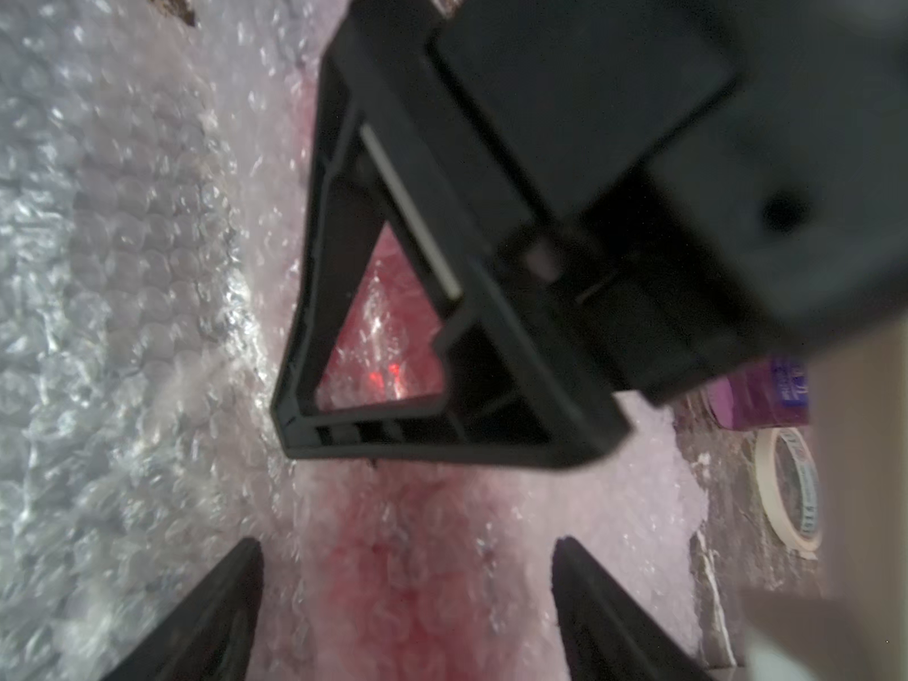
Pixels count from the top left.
Input: After the gripper moves 30 centimetres in its pointing direction, are the fingertips beyond the point level with the dark purple bottle seen at (759,398)? Reply YES or NO.
Output: YES.
Input: Give the horizontal direction the dark purple bottle seen at (759,398) has to move in to be centred in the image.
Output: Left.
